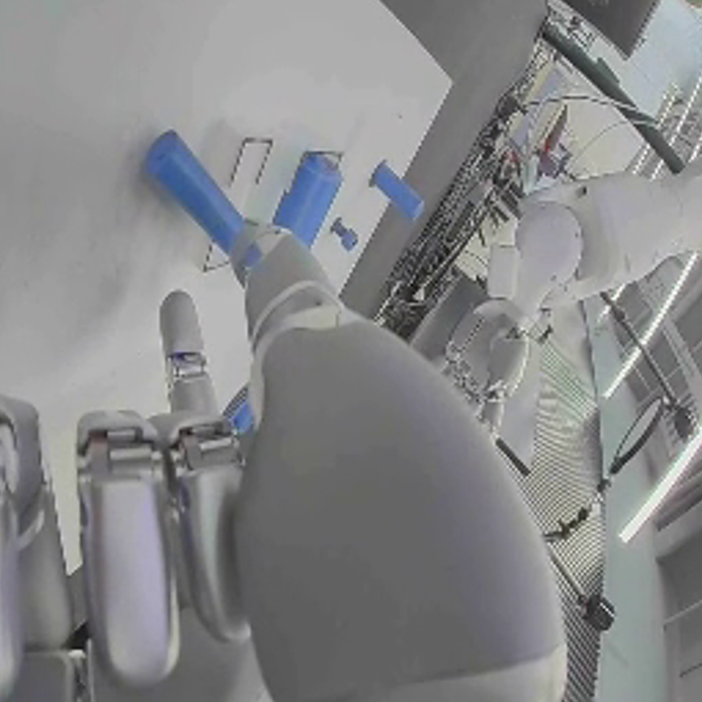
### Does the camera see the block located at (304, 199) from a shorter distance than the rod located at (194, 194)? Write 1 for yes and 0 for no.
0

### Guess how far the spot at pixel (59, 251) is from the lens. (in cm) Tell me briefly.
Its depth is about 9.8 cm.

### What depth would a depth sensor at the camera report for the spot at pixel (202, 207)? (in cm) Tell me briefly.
Its depth is about 12.7 cm.

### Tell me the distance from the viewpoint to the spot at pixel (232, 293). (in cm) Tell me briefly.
The spot at pixel (232, 293) sits about 22.6 cm away.

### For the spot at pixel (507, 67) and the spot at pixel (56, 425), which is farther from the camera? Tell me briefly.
The spot at pixel (507, 67) sits farther back.

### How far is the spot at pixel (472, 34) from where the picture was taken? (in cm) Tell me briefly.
About 30.9 cm from the camera.

